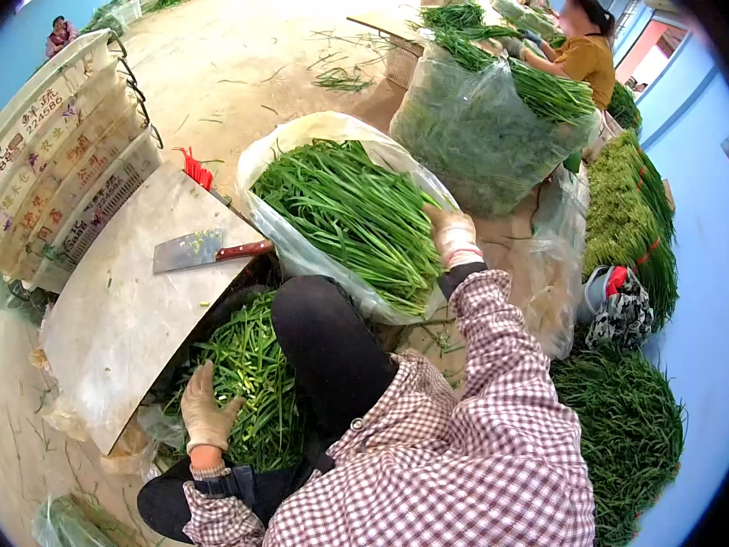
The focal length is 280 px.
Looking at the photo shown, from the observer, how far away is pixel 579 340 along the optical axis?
85.1 centimetres

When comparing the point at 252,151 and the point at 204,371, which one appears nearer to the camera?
the point at 204,371

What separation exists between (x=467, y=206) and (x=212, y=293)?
0.981 m

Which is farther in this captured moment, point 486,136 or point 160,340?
point 486,136

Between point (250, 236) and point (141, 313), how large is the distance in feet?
1.003

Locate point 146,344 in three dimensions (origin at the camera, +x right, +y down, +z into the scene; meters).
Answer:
(-0.461, 0.151, 0.449)

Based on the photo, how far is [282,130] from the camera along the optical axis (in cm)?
58.7

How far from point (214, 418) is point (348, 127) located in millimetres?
729

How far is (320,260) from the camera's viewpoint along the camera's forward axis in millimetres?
590

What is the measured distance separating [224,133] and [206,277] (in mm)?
854

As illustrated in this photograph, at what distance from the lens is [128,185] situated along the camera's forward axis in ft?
1.996

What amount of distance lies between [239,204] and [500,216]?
1.059 metres

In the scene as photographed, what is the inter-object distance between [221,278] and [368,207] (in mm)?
360

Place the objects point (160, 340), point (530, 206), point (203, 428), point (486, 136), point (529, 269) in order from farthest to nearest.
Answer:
1. point (530, 206)
2. point (529, 269)
3. point (486, 136)
4. point (160, 340)
5. point (203, 428)

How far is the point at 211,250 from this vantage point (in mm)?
517

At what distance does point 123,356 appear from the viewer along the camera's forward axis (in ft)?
1.409

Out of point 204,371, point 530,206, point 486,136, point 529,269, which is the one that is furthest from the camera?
point 530,206

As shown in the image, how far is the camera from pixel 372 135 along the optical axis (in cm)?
68.1

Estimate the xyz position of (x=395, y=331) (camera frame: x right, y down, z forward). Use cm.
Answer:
(9.7, 18.0, 85.3)

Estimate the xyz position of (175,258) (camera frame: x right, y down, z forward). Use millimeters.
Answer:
(-404, -36, 503)

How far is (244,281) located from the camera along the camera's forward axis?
63.1 cm

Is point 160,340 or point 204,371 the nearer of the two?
point 204,371

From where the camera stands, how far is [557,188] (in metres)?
1.309
